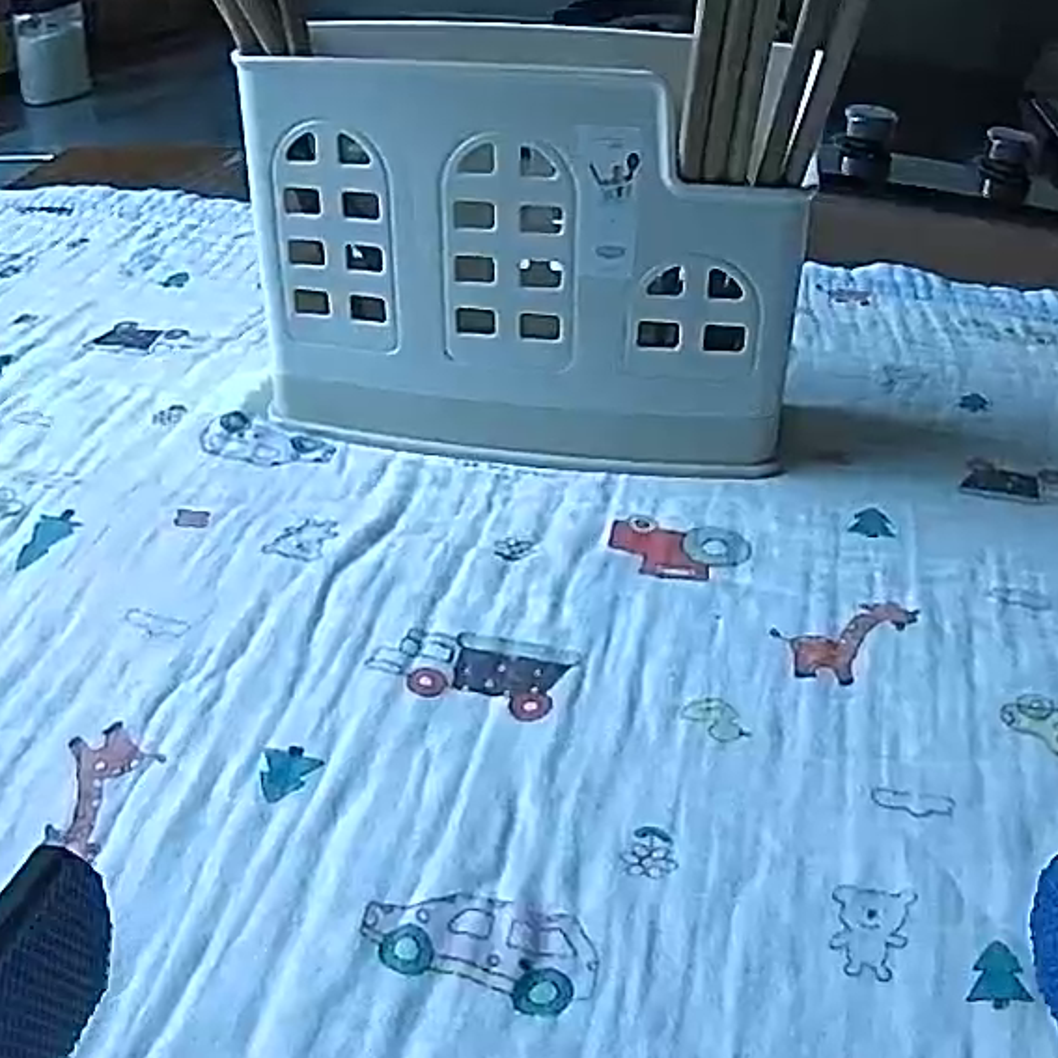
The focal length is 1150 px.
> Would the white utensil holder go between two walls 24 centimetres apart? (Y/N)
Y
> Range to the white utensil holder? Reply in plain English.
Looks like 37.2 centimetres.
